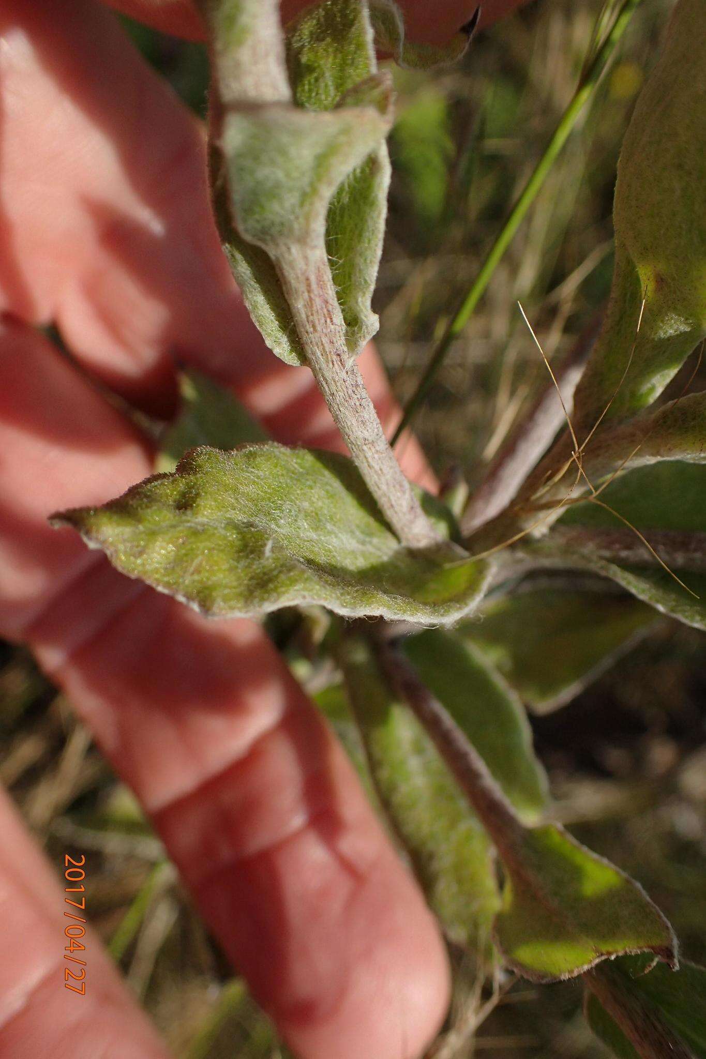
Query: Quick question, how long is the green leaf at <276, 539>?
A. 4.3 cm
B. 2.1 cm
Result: A. 4.3 cm
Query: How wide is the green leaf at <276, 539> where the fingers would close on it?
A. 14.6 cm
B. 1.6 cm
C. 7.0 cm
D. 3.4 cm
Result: B. 1.6 cm
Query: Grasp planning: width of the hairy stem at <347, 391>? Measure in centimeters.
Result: 0.4 cm
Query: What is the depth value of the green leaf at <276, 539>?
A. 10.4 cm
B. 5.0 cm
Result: A. 10.4 cm
